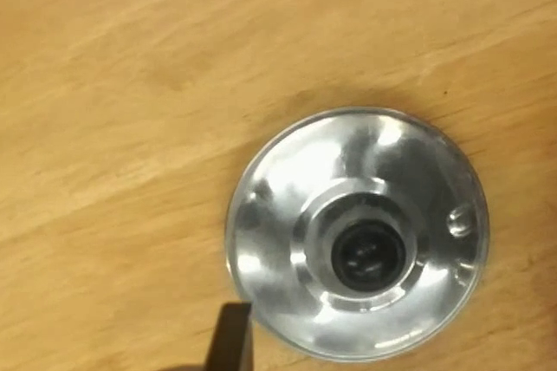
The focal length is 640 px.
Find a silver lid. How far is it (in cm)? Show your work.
Position in the image: (359, 209)
Endpoints: (242, 176), (472, 291)
Span in the image = √((472 − 242)² + (291 − 176)²) = 257 px
True span ≈ 9.4 cm
Depth = focal length × true span ÷ span in the image = 640 × 9.4 ÷ 257 = 23.4 cm
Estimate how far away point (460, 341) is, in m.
0.253
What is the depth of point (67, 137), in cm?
22.4
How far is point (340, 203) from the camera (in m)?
0.217
